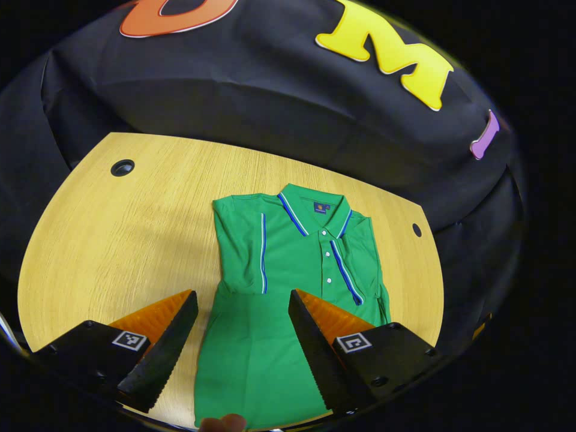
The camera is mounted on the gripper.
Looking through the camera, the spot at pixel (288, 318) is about 240 mm away.
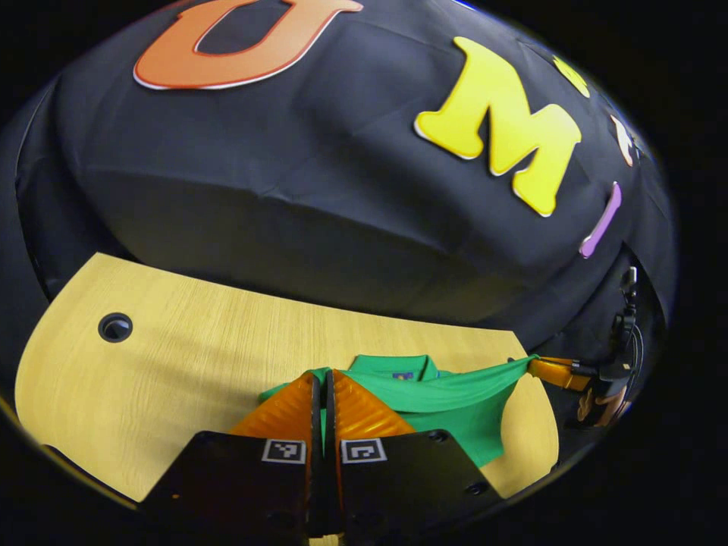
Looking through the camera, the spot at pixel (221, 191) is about 242 mm away.
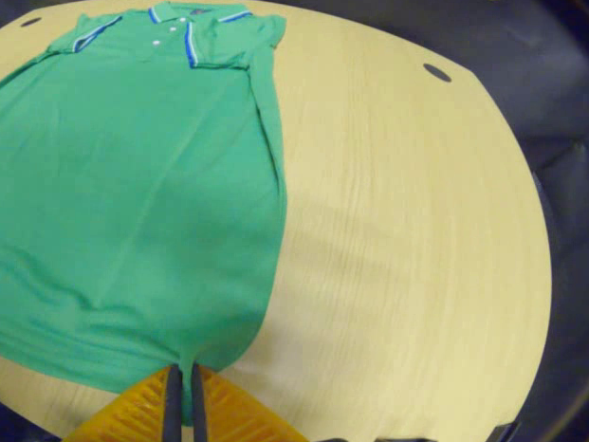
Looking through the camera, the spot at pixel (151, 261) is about 171 mm away.
